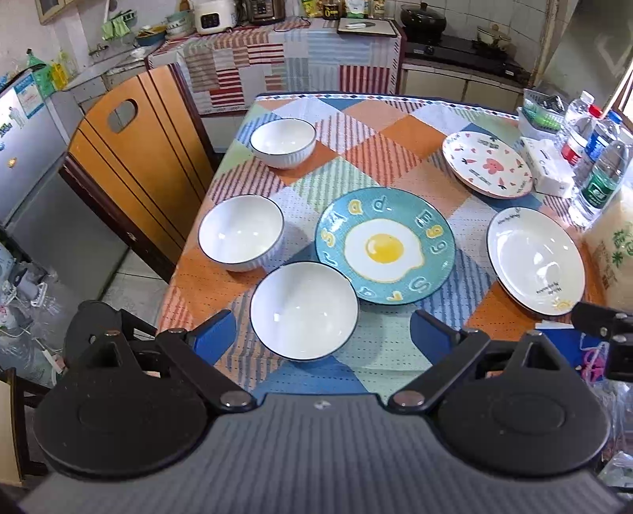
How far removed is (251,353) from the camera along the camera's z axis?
337 millimetres

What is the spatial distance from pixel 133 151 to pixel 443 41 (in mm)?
1572

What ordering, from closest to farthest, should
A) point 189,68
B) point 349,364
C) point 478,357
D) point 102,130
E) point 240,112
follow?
point 478,357 < point 349,364 < point 102,130 < point 189,68 < point 240,112

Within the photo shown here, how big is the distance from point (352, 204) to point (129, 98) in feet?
1.729

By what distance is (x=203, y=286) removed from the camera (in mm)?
395

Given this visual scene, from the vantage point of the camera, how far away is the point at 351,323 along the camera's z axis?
12.10 inches

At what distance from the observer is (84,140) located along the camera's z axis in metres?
0.383

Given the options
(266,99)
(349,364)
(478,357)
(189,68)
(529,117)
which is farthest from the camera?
(189,68)

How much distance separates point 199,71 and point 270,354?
60.00 inches

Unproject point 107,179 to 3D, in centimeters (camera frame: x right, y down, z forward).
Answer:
(-40.3, -12.1, 44.3)

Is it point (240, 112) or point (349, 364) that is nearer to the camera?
point (349, 364)

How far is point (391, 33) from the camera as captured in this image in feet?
3.507

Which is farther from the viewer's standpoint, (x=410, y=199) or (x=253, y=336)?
(x=410, y=199)

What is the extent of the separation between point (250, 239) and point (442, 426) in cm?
39.7

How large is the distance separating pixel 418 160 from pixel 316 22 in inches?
48.34

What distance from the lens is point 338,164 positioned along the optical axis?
0.535 metres

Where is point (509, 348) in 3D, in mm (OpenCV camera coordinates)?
(65, 36, 80)

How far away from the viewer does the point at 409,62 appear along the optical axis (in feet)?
3.923

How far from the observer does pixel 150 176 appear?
0.574 meters

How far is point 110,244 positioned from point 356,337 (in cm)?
139.6

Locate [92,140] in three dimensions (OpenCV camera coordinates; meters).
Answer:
(-0.425, -0.192, 0.404)

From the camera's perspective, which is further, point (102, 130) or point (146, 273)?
point (146, 273)

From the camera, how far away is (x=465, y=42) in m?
1.262
